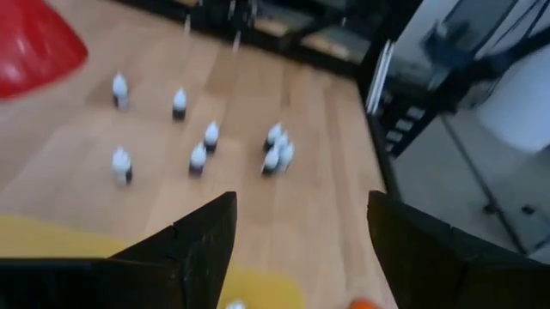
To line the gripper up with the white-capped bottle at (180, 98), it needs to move 14.7 centimetres to the left.
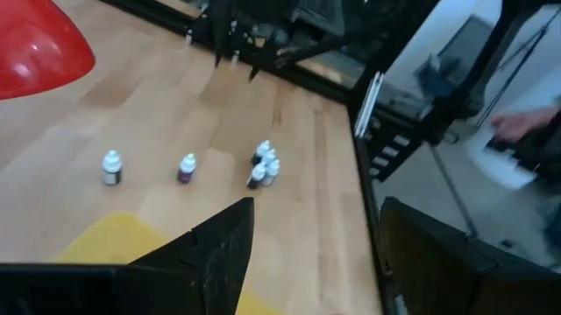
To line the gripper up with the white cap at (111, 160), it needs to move 20.0 centimetres to the left.
